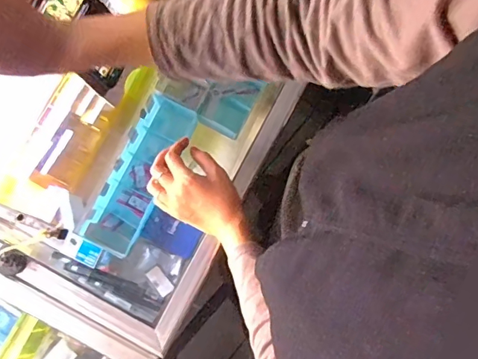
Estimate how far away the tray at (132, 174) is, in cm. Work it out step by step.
Endpoints: (176, 102), (100, 248)
Physical size ~ 27.8 cm
Size in the image = sqrt((176 - 100)**2 + (248 - 102)**2) = 165 px
Focal length ~ 450 px
Depth = focal length * physical size / size in the image = 450 * 27.8 / 165 = 75.8 cm
